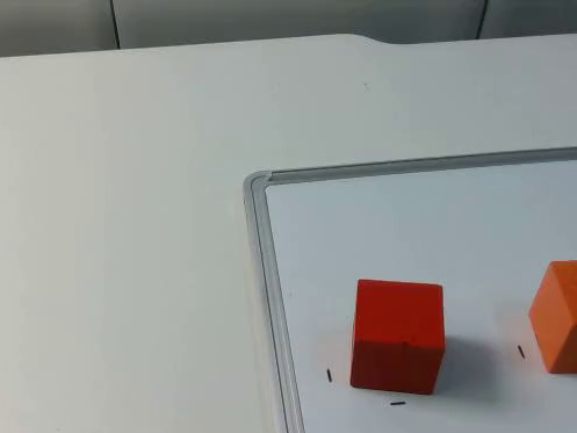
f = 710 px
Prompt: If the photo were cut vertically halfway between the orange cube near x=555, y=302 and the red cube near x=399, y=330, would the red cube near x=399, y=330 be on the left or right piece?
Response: Left

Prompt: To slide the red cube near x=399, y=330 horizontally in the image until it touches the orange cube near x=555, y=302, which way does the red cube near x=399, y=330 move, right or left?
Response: Right

